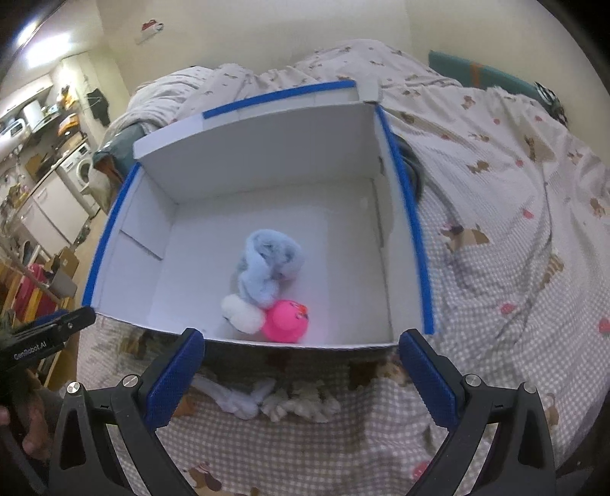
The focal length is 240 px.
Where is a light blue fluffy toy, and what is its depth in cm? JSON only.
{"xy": [272, 257], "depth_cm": 22.0}
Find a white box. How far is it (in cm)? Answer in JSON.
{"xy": [305, 162], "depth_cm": 28.4}
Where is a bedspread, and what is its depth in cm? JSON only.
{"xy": [500, 219], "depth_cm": 25.0}
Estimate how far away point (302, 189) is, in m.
0.32
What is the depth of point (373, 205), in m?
0.28
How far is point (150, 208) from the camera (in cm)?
29.6
